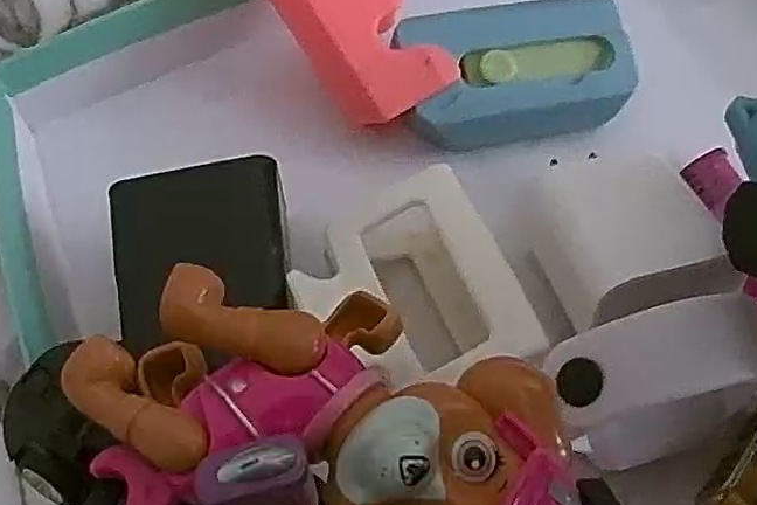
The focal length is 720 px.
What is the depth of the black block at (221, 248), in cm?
16.6
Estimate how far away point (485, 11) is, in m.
0.191
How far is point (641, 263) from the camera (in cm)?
14.3
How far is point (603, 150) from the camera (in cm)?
20.2
